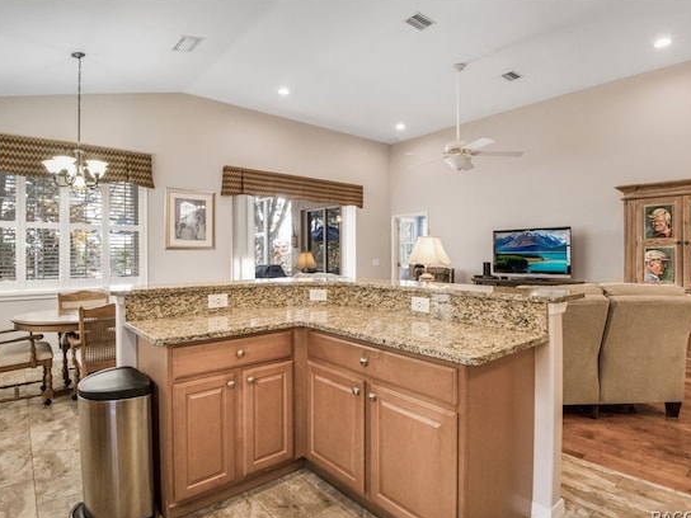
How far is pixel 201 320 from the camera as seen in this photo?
229cm

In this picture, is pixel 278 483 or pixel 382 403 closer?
pixel 382 403

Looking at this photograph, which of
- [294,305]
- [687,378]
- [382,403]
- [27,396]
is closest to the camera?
[382,403]

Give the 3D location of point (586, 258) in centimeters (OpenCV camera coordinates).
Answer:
(320, -1, 550)

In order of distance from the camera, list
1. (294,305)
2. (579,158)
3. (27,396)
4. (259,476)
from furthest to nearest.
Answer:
(579,158) → (27,396) → (294,305) → (259,476)

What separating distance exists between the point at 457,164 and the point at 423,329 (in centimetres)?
313

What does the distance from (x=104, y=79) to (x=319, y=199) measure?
3.46m

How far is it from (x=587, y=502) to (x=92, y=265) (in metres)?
5.35

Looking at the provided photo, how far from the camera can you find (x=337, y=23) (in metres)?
3.82

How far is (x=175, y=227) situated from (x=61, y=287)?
4.87ft

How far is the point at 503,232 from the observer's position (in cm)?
618

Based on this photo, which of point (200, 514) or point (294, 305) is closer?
point (200, 514)

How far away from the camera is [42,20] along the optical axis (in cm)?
307

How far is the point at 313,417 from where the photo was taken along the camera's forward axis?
88.9 inches

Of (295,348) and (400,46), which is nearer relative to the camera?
(295,348)

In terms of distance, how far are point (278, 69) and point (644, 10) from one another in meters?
3.63

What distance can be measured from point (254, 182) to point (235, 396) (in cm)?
454

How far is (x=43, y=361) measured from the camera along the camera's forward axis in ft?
11.0

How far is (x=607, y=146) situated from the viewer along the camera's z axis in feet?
17.6

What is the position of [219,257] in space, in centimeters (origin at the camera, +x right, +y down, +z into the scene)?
(-181, -2, 585)

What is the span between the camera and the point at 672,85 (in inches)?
193

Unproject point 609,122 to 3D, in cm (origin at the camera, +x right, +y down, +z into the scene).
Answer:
(339, -175, 534)

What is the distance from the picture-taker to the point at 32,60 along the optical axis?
3.67 metres
